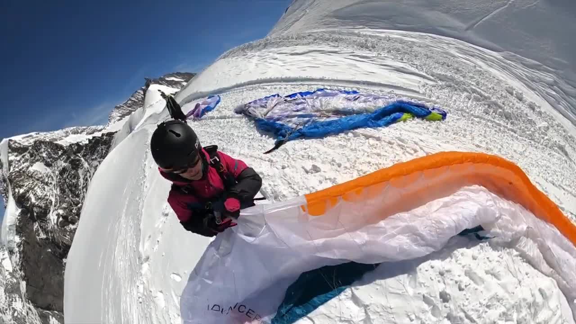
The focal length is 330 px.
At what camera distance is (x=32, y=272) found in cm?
2438

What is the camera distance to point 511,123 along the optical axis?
3410mm

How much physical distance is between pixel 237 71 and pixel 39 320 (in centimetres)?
2876

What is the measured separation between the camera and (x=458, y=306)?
1528 mm

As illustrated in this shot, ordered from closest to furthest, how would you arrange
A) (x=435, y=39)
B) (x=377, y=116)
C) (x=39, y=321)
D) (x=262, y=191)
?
(x=262, y=191)
(x=377, y=116)
(x=435, y=39)
(x=39, y=321)

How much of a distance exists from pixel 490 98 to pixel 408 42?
1.58m

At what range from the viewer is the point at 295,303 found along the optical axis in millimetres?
1617

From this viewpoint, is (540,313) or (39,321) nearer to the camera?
(540,313)

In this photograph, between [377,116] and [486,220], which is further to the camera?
[377,116]

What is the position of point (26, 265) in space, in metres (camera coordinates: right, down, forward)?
(-19.44, 7.72, 24.20)

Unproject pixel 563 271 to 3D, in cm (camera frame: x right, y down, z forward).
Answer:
(149, 59, 176)

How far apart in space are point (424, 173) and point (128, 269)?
2445 millimetres

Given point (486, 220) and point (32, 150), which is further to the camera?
point (32, 150)

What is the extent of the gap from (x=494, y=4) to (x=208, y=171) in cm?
449

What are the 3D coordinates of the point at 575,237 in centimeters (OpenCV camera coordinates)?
(171, 45, 193)

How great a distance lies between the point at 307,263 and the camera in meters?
1.61

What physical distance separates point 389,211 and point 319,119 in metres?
1.58

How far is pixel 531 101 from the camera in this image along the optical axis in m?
3.78

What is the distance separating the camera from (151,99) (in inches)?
472

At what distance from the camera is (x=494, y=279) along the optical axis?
162 centimetres

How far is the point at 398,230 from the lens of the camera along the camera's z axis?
1.63 metres

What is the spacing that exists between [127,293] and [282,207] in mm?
1777

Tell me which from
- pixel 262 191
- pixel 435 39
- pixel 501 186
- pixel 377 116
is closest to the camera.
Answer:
pixel 501 186
